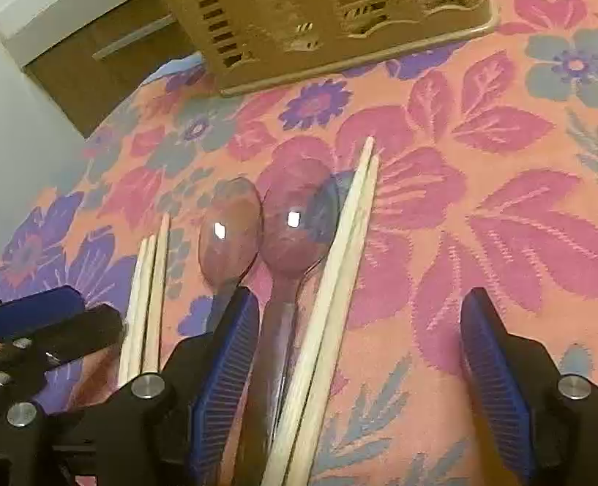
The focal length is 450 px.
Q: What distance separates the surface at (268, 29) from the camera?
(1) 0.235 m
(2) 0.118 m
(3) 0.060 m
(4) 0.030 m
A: 1
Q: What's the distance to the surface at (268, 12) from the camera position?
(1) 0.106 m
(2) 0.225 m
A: 2
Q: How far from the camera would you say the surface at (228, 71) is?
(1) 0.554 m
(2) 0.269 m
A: 2
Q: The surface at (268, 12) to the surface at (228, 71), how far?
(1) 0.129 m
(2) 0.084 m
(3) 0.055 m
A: 3
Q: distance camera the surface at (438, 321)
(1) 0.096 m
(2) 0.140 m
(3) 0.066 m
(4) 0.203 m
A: 2
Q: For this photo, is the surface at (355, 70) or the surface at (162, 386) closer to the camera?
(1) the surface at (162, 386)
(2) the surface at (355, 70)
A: 1
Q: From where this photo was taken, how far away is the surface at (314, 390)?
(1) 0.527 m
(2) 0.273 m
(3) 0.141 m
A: 3
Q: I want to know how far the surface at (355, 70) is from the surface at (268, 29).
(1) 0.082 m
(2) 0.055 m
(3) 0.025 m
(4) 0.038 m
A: 2
